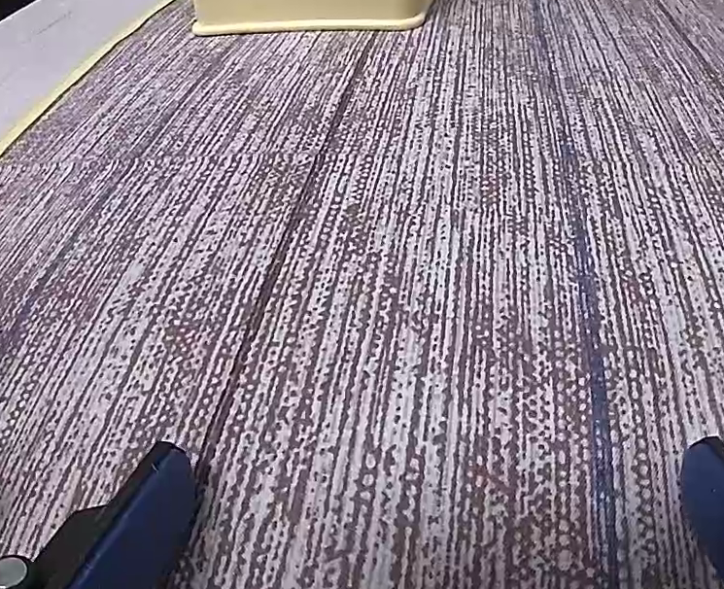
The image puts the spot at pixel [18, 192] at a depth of 0.212 m.
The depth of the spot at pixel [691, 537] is 0.099 m.
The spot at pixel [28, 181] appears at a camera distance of 0.217 m.
